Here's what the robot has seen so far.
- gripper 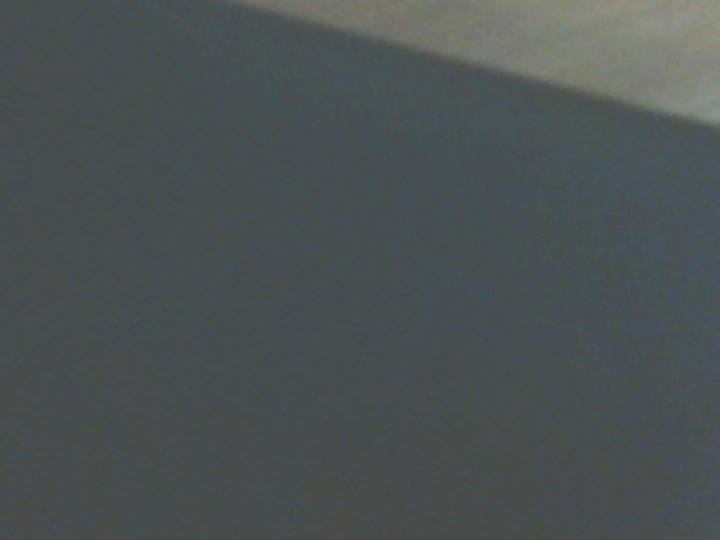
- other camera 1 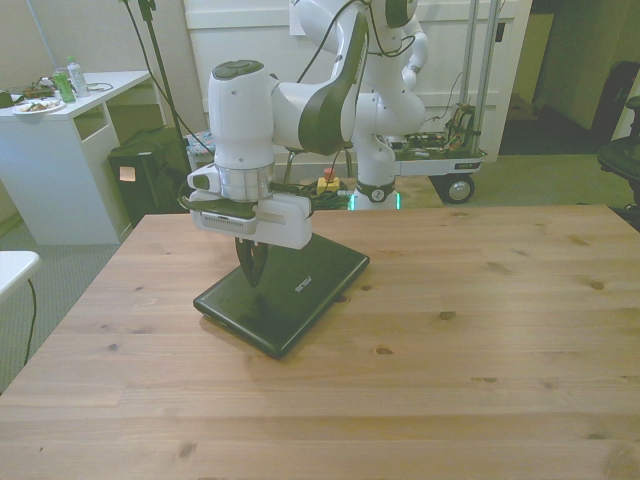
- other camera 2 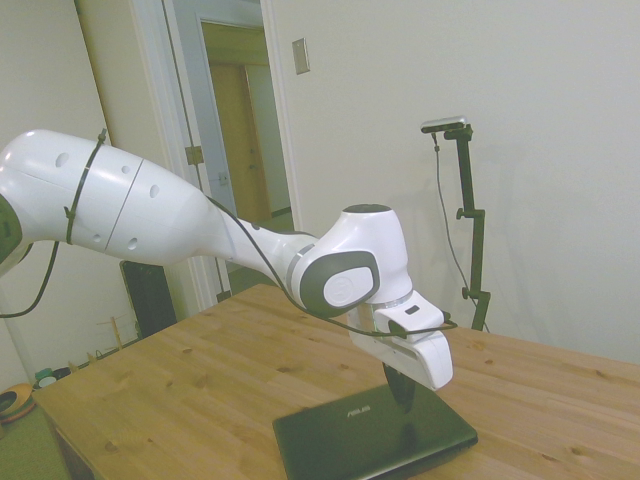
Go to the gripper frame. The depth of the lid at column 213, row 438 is 18.0cm.
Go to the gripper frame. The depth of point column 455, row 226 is 18.5cm.
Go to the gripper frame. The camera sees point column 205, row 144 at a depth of 18.4cm.
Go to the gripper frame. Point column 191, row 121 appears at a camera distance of 18.5cm.
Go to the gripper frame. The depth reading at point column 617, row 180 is 18.8cm.
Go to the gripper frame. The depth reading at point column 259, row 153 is 18.5cm.
